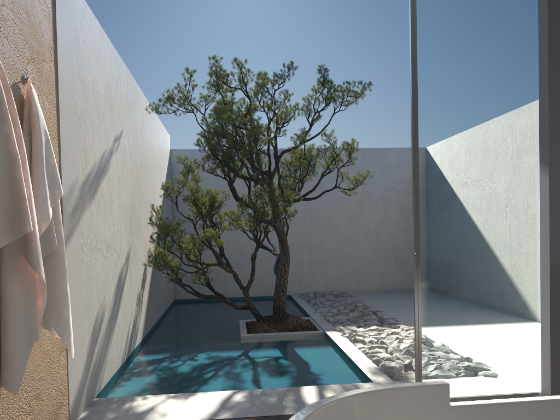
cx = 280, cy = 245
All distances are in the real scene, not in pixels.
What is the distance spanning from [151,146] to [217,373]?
364 centimetres

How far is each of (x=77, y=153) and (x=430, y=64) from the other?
2.50 m

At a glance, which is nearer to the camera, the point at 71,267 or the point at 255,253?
the point at 71,267

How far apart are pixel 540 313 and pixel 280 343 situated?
2836mm

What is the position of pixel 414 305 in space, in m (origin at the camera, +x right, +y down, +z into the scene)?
(0.91, 0.41, 3.28)

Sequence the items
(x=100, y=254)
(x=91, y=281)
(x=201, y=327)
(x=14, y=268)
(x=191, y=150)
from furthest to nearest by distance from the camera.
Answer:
(x=191, y=150) → (x=201, y=327) → (x=100, y=254) → (x=91, y=281) → (x=14, y=268)

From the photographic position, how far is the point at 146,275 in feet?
19.7

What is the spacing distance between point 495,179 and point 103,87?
127 inches

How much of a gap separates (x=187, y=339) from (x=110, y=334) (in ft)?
5.65

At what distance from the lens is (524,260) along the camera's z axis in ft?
11.0

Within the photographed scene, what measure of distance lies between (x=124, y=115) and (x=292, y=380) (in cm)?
314

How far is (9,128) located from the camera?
212 cm

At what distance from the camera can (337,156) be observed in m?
5.31

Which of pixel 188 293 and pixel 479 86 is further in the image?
pixel 188 293

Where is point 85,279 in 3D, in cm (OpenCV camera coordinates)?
(-140, 25, 347)

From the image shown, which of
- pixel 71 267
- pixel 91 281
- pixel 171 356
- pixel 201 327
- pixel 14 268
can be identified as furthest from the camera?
pixel 201 327

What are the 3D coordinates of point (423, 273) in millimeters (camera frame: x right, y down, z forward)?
(970, 190, 3282)

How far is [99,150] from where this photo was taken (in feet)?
13.0

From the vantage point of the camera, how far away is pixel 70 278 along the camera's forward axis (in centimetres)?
315

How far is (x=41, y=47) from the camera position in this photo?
276 cm

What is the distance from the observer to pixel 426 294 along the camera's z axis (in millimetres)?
3290

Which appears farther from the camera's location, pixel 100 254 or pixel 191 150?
pixel 191 150

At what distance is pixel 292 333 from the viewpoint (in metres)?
5.78
